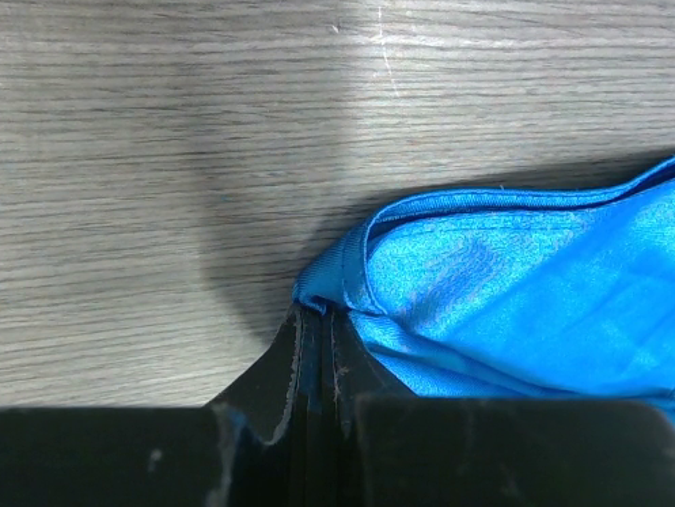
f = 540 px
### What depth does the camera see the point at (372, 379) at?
around 0.089 m

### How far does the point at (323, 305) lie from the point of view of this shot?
around 0.138 m

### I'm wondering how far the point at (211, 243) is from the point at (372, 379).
around 0.056 m

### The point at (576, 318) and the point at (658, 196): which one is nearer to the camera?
the point at (658, 196)

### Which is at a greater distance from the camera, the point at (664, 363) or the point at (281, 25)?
the point at (664, 363)

